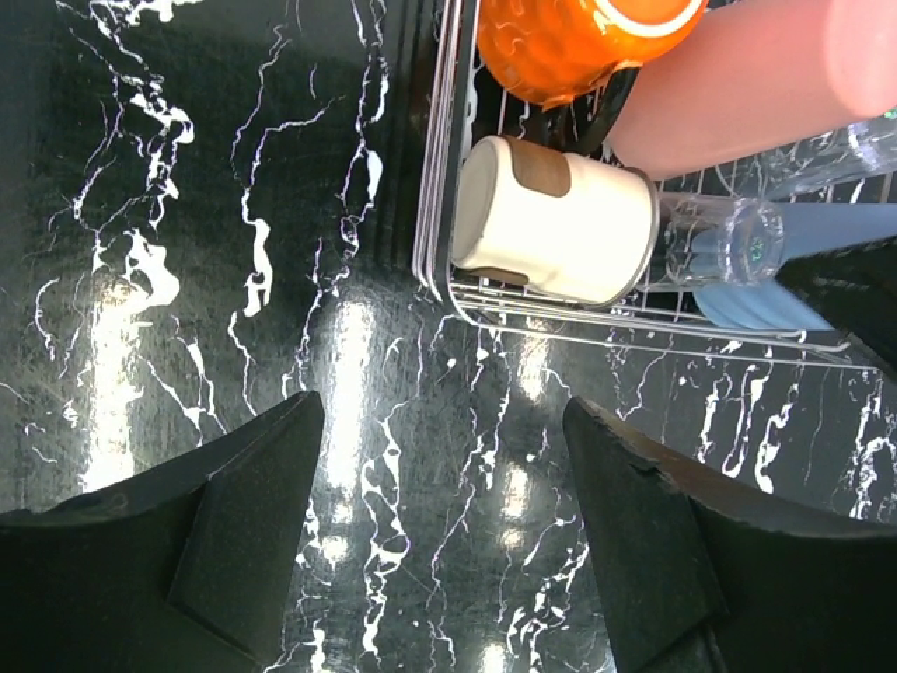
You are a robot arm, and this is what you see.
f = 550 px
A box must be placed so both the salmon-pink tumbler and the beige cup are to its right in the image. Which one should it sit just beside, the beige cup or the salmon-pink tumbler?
The beige cup.
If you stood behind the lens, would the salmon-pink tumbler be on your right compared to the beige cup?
Yes.
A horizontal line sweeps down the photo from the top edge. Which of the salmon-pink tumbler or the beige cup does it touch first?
The salmon-pink tumbler.
